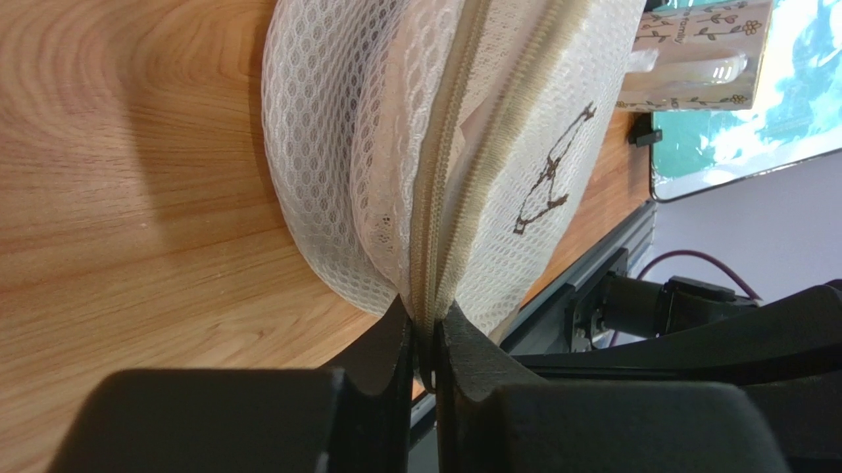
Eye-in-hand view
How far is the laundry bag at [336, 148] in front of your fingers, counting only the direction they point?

2.7 cm

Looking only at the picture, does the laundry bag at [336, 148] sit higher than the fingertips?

yep

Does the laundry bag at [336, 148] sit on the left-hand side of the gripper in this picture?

yep

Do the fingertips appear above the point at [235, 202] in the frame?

nope

